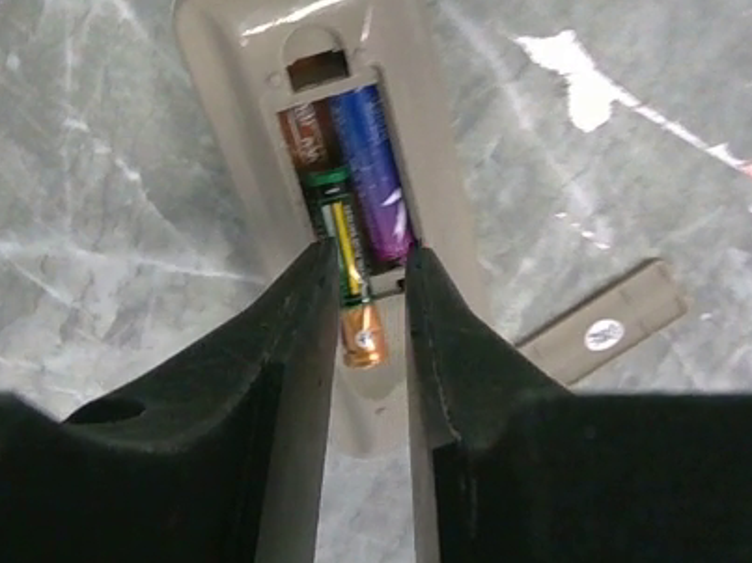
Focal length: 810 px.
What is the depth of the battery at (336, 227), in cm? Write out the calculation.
Physical span ~ 2.9 cm
Edges: (324, 172), (353, 303)
Span in the image = sqrt((353 - 324)**2 + (303 - 172)**2) = 134 px
Distance = focal length * physical span / span in the image = 810 * 2.9 / 134 = 17.5 cm
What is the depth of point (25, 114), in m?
0.171
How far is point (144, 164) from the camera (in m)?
0.181
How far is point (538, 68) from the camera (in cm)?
19.1
